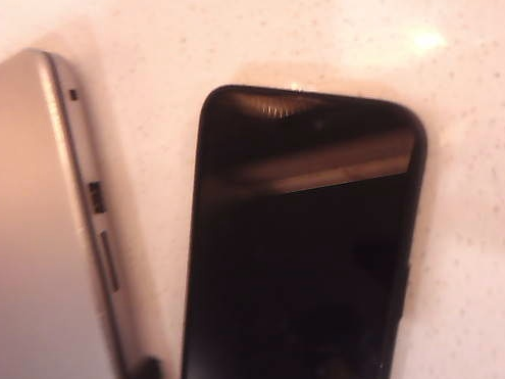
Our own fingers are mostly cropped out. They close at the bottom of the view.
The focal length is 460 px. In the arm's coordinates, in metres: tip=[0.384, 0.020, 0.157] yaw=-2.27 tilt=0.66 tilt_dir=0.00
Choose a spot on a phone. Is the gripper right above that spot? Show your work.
Phone: pixel (298, 269)
Spot straight below the gripper: (345, 302)
Gap right in the image ≈ -0.016 m
Gap up in the image ≈ 0.009 m
Image right, in the arm's axes = (cos(yaw), sin(yaw)) = (cos(-2.27), sin(-2.27)) = (-0.644, -0.765)
Image up, in the arm's axes = (-sin(yaw), cos(yaw)) = (0.765, -0.644)
Move = gap right × image right + gap up × image up = -0.016 × (-0.644, -0.765) + 0.009 × (0.765, -0.644) = (0.017, 0.006) m
New position = tip + move = (0.384, 0.020) + (0.017, 0.006) = (0.401, 0.026) m
Length of the move = √(0.017² + 0.006²) = 0.018 m
Lined up (within 0.02 m)? 0.018 < 0.02, so yes
